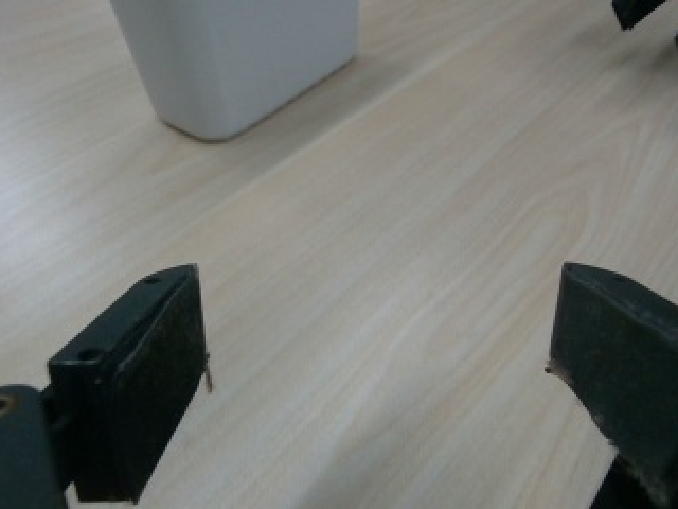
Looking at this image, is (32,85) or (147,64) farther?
(32,85)

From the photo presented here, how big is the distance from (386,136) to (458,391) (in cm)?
15.7

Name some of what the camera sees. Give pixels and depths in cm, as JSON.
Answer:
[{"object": "holder", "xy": [236, 58], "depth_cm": 23.3}]

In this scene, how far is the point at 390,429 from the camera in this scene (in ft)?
0.49

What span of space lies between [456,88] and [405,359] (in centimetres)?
20.5

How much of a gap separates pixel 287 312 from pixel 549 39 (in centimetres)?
30.8

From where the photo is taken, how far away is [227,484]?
0.14 m

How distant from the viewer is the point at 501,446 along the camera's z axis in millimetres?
146

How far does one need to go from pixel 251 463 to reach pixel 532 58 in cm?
32.1

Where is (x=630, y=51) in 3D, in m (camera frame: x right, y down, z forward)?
(0.213, -0.148, 0.331)

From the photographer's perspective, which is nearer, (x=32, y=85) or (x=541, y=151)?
(x=541, y=151)

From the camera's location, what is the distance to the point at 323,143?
262mm

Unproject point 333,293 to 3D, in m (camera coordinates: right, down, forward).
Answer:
(-0.002, 0.016, 0.190)

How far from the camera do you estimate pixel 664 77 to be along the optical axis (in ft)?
1.00

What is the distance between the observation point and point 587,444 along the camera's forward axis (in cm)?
14.6

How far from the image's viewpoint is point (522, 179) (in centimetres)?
23.6

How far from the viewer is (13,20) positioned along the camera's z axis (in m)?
0.40

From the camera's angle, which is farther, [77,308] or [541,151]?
[541,151]
